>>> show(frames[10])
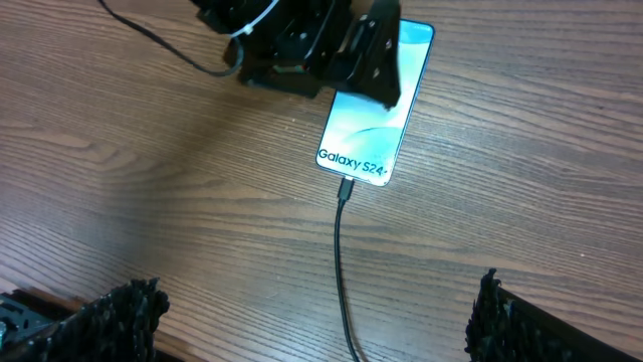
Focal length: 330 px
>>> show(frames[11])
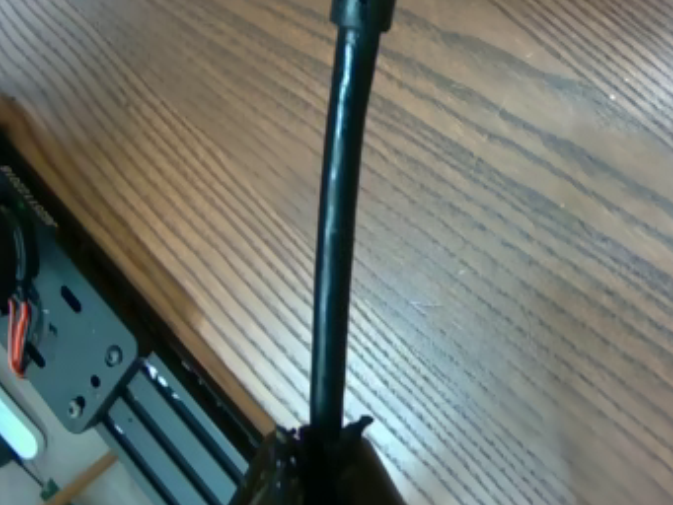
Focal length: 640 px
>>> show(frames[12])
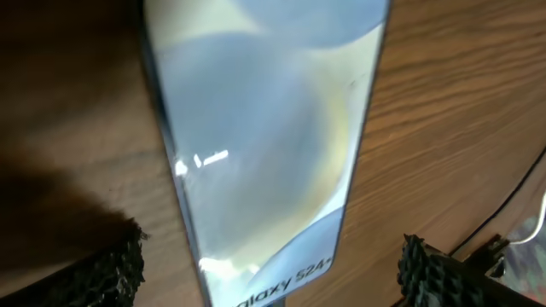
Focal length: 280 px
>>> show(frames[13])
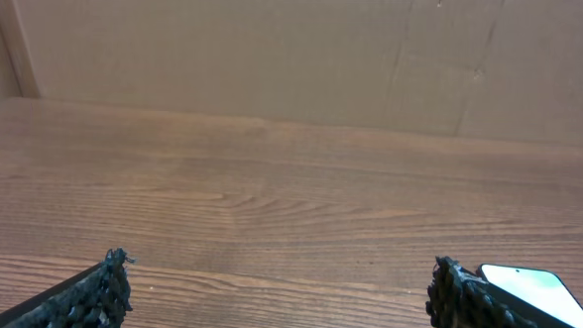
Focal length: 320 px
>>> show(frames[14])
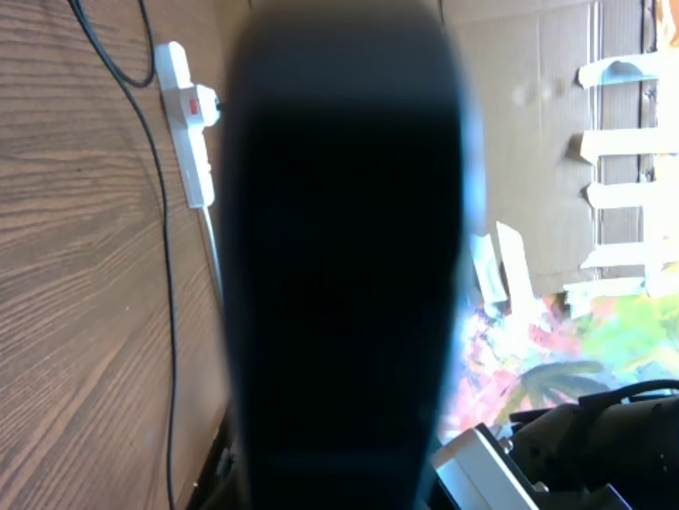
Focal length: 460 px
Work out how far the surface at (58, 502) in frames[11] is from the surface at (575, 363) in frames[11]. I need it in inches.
55.3

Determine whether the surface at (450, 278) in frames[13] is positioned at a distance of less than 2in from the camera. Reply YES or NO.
NO

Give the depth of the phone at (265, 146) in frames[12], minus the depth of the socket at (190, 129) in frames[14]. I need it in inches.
-18.7

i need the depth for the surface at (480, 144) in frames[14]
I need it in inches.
39.3

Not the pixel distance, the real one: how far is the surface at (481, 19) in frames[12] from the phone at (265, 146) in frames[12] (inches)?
4.9

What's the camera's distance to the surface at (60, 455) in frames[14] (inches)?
2.6

